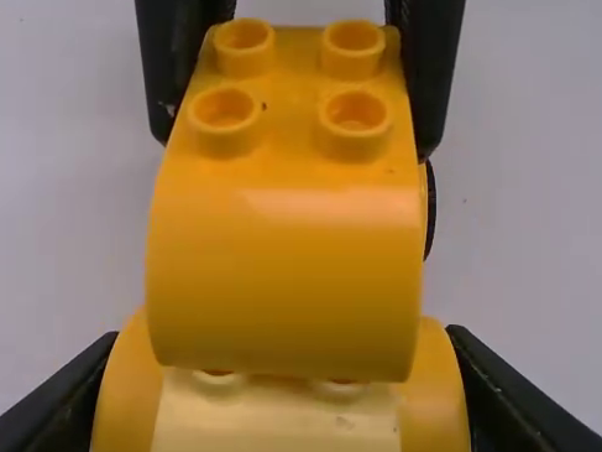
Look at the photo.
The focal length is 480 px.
To fit around the yellow block @ column 286, row 244, the fingers should spread 3.5 centimeters.
The yellow block @ column 286, row 244 sits 6.1 centimeters from the camera.
Judging from the image, the yellow block @ column 286, row 244 is about 5.8 centimeters long.
